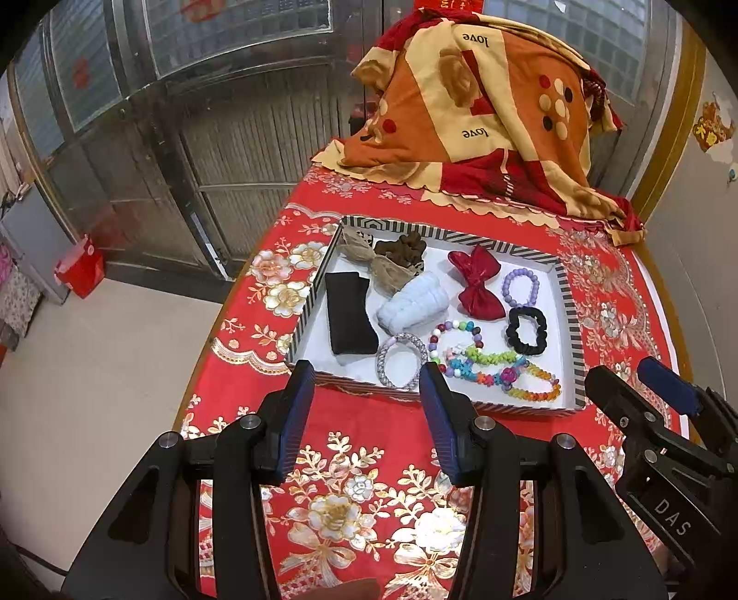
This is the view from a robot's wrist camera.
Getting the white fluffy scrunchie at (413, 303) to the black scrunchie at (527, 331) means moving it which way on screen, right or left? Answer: right
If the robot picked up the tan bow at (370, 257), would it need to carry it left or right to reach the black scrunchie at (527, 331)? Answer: right
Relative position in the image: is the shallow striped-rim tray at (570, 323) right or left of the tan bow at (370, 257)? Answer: right
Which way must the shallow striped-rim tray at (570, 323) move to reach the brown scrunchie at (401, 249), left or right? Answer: left
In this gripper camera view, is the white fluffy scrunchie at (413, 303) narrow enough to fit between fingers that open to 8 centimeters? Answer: Yes.
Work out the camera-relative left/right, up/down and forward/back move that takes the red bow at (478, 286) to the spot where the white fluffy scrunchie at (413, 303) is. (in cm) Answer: left: 9.0 / down: 2.0 / back: 3.4
